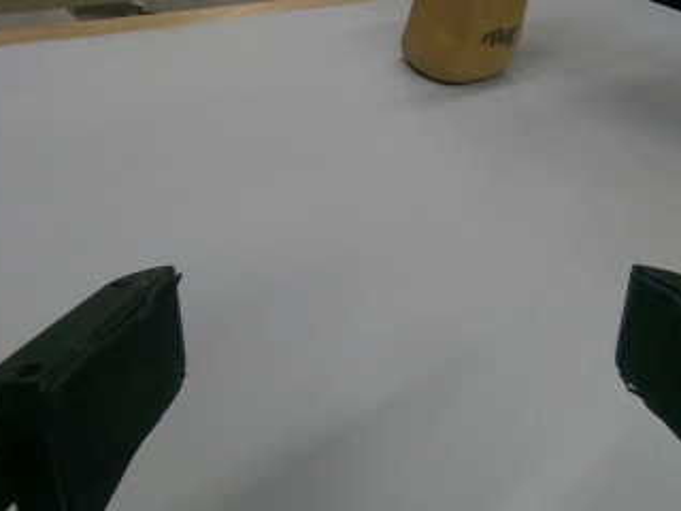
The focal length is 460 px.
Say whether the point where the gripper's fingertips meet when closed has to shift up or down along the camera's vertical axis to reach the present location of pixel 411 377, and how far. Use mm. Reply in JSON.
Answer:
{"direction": "down", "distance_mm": 34}

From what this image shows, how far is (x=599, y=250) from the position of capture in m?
0.211

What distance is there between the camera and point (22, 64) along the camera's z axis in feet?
0.982

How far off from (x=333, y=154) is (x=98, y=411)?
0.203 meters

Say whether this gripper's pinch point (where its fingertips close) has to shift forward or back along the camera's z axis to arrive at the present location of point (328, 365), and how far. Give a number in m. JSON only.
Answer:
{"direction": "forward", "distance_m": 0.045}

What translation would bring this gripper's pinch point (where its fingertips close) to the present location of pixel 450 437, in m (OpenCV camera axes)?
(0.022, 0.049, 0.030)

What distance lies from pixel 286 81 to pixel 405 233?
0.523ft

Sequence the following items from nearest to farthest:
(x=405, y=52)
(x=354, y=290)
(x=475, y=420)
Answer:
(x=475, y=420) < (x=354, y=290) < (x=405, y=52)

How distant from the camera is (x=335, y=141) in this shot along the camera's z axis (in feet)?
0.856

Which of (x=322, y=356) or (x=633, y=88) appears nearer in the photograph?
(x=322, y=356)

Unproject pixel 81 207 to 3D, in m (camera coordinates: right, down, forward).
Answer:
(-0.114, -0.021, 0.206)

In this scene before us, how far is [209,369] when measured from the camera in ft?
0.504

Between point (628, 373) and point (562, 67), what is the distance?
358 mm

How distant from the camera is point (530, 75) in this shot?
0.350m

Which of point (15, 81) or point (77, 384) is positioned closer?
point (77, 384)

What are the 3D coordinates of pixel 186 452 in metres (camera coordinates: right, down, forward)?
(-0.045, 0.057, 0.134)

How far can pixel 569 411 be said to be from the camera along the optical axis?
15.2 centimetres

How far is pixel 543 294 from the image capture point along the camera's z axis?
0.619 feet

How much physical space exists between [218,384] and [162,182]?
0.378 feet

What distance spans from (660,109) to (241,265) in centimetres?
32.5

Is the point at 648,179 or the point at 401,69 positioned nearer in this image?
the point at 648,179

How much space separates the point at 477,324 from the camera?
0.575 feet

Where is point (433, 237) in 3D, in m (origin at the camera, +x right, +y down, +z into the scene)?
(0.042, -0.008, 0.209)

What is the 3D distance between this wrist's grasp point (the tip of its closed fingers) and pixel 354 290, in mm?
70

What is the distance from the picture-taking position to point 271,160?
0.242 meters

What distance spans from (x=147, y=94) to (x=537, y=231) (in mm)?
238

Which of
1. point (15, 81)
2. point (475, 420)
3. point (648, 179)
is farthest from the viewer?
point (15, 81)
